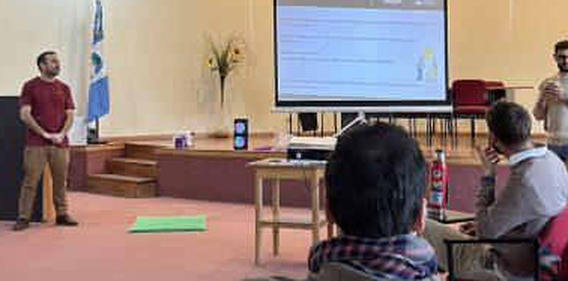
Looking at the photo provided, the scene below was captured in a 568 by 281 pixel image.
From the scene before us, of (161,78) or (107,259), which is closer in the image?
(107,259)

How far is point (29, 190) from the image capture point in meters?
6.74

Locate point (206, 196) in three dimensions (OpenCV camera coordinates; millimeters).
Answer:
(-837, 604, 8468)

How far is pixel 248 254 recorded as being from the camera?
547 centimetres

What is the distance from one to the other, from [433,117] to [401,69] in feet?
13.8

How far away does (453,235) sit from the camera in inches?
128

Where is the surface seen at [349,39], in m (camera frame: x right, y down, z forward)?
(0.49, -0.75, 5.88)

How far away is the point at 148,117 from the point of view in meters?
10.7

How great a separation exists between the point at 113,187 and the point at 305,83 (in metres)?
3.67

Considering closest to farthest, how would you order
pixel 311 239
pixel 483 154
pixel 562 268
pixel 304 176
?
pixel 562 268, pixel 483 154, pixel 304 176, pixel 311 239

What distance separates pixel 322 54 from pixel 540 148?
3.08 metres

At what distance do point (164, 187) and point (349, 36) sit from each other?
12.2 feet

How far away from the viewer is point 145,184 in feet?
28.5

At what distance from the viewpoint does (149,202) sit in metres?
8.33

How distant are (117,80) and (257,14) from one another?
2372 millimetres

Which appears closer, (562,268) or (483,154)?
(562,268)

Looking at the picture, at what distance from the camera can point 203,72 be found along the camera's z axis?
1124cm

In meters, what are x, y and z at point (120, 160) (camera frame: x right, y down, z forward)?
(-1.95, 0.24, 9.43)

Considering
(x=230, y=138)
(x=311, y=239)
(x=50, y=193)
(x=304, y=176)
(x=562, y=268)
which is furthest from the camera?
(x=230, y=138)

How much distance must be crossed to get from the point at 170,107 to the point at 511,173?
8386 mm

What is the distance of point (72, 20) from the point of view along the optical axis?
9.78m

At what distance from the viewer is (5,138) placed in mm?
7101

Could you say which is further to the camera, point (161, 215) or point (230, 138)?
point (230, 138)
